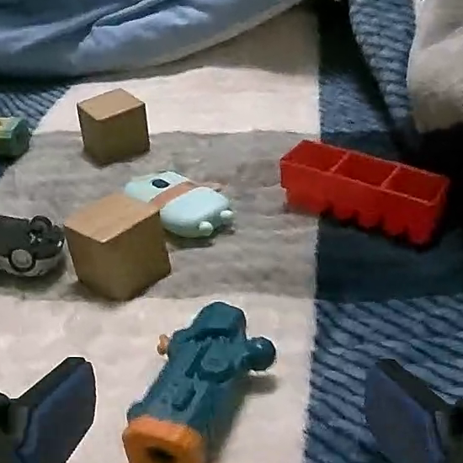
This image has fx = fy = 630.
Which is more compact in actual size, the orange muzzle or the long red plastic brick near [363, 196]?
the orange muzzle
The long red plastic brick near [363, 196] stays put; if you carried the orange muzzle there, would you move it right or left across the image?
right
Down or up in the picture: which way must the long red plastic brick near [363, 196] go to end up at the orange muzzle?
down
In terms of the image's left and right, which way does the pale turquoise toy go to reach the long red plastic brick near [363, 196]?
right
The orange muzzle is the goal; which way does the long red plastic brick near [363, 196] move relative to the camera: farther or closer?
closer
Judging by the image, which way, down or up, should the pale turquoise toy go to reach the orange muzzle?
down
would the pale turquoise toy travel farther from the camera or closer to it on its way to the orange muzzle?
closer
